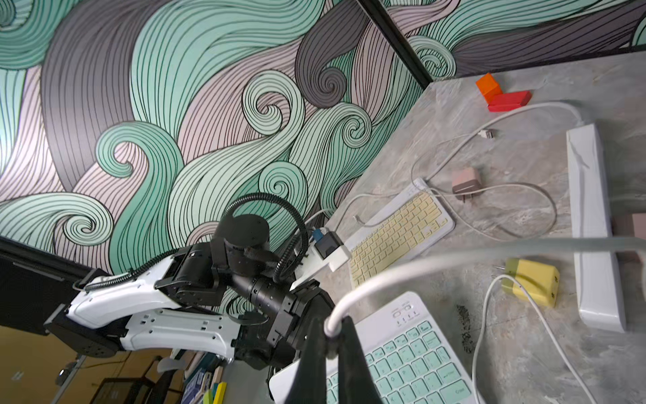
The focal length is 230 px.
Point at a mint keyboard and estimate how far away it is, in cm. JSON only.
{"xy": [414, 369], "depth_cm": 25.7}
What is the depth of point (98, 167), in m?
0.578
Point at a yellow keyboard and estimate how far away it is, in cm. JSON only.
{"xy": [418, 223], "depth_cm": 44.7}
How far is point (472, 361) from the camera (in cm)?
28.2
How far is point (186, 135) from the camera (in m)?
0.612
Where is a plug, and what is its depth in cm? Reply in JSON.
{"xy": [537, 275], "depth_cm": 25.6}
